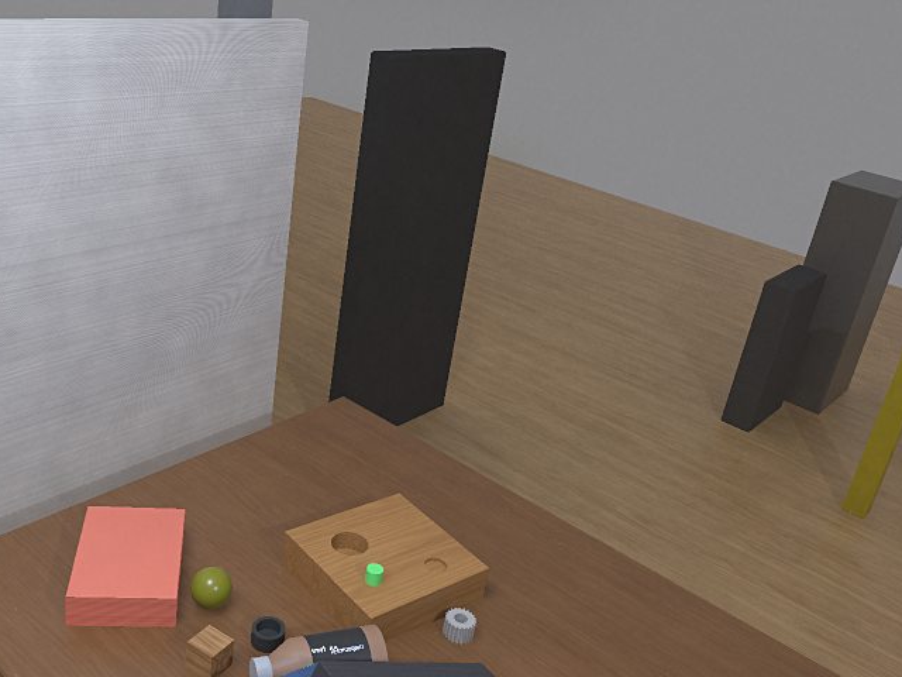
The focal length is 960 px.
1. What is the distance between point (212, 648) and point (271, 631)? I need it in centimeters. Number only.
8
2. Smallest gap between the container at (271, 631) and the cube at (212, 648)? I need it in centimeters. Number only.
3
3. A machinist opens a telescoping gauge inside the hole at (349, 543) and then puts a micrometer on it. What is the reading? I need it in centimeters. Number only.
4
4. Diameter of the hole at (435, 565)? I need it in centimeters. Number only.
2
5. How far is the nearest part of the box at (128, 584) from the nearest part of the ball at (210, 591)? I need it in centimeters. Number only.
1
